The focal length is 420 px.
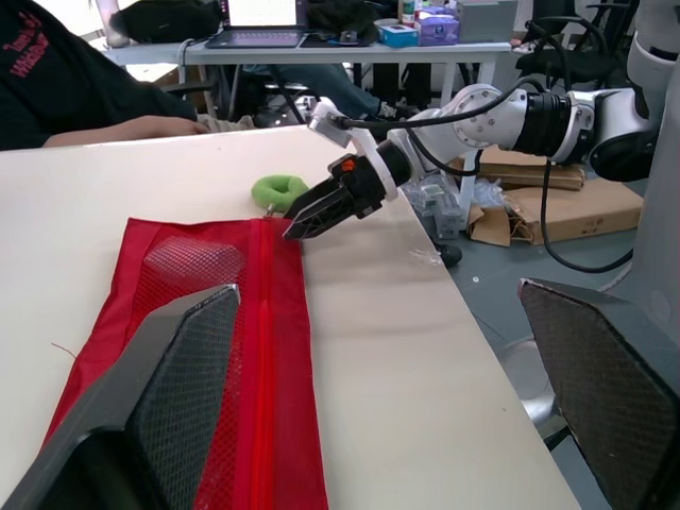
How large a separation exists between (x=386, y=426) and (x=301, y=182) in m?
0.29

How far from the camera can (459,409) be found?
28.3 centimetres

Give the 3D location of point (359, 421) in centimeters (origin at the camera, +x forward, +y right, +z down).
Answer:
(27.5, 1.1, 10.8)

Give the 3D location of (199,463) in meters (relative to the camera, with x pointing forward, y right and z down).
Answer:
(0.075, -0.026, 0.037)

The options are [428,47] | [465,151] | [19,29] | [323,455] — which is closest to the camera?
[323,455]

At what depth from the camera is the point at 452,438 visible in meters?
0.27

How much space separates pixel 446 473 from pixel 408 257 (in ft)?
0.66

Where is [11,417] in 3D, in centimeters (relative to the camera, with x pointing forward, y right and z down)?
(27.1, -21.9, 10.5)

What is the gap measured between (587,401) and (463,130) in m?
0.35

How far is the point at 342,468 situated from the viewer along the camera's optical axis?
252 millimetres

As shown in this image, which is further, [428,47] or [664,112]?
[428,47]

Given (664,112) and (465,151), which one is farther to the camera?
(465,151)

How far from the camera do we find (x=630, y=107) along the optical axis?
351 mm

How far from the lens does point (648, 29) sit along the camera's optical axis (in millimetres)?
297

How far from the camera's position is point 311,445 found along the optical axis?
25.5 cm

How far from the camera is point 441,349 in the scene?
32.2 centimetres

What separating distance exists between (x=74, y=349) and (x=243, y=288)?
13.4 centimetres

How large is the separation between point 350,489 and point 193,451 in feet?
0.66

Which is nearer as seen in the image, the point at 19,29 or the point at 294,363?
the point at 294,363

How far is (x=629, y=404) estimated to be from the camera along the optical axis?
6.5 cm

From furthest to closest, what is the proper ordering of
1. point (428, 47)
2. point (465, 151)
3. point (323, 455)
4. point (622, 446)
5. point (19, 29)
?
1. point (428, 47)
2. point (19, 29)
3. point (465, 151)
4. point (323, 455)
5. point (622, 446)

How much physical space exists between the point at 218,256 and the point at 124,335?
0.331 feet

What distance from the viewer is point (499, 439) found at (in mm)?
266
